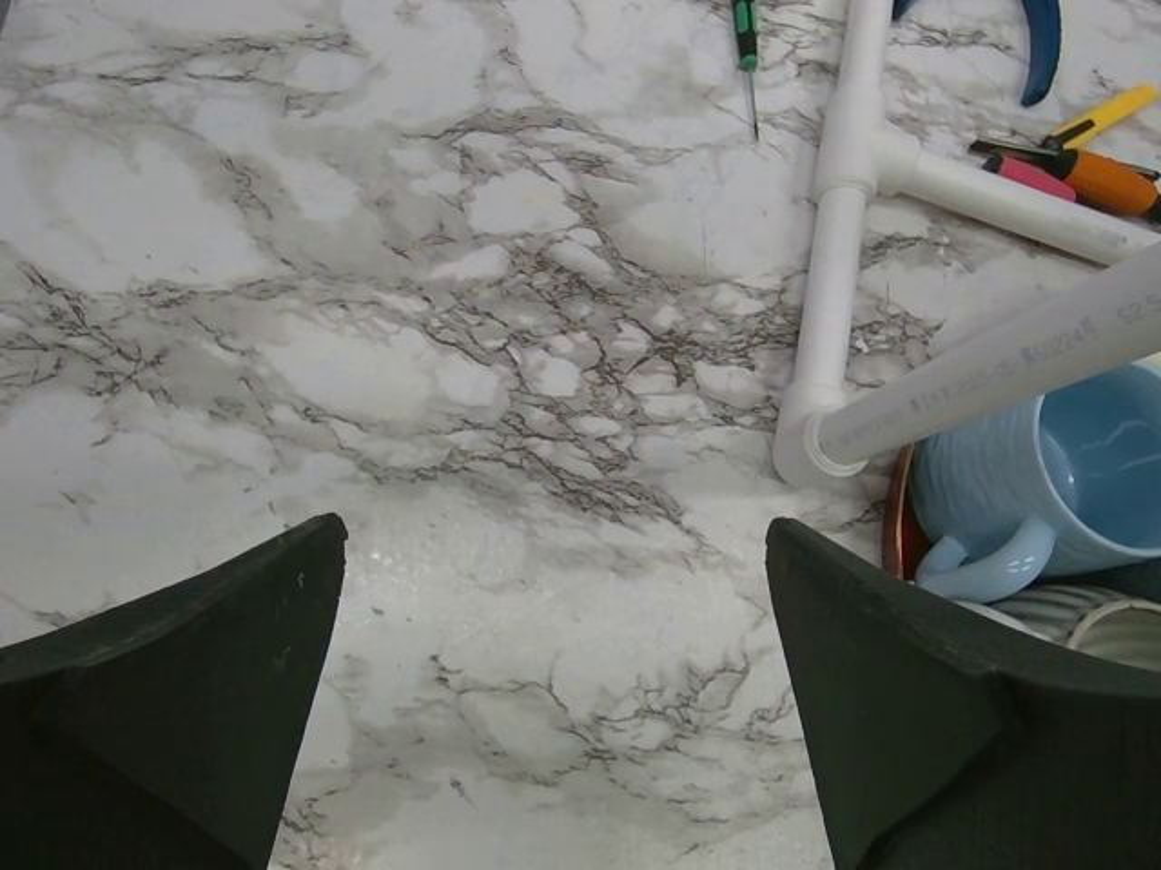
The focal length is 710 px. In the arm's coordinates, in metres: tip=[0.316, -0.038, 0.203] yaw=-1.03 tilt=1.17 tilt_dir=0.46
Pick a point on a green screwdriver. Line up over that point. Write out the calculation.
Green screwdriver: at (751, 53)
Spot straight below the gripper: (499, 600)
Offset right in the image ≈ 0.138 m
Offset up in the image ≈ 0.319 m
Image right, in the arm's axes = (cos(yaw), sin(yaw)) = (cos(-1.03), sin(-1.03)) = (0.515, -0.857)
Image up, in the arm's axes = (-sin(yaw), cos(yaw)) = (0.857, 0.515)
Move = offset right × image right + offset up × image up = 0.138 × (0.515, -0.857) + 0.319 × (0.857, 0.515) = (0.344, 0.046) m
Goal = tip + move = (0.316, -0.038) + (0.344, 0.046) = (0.660, 0.008) m
Distance to move = √(0.344² + 0.046²) = 0.347 m
Lined up already (within 0.02 m)? 0.347 ≥ 0.02, so no
